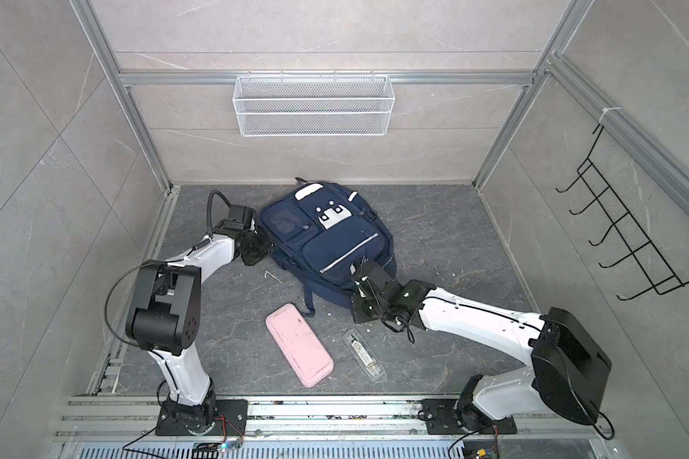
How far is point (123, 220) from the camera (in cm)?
98.1
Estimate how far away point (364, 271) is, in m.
0.668
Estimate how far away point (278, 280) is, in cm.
98.2
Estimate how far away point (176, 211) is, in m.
1.161
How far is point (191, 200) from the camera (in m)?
1.189
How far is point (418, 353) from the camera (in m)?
0.848
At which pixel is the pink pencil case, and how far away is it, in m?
(309, 359), 0.810 m
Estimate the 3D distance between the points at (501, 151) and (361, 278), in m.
0.798
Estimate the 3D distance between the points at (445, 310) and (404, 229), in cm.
57.0
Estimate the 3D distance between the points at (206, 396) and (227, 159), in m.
0.782
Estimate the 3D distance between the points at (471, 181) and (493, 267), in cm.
40.0
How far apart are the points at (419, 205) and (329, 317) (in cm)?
53.5
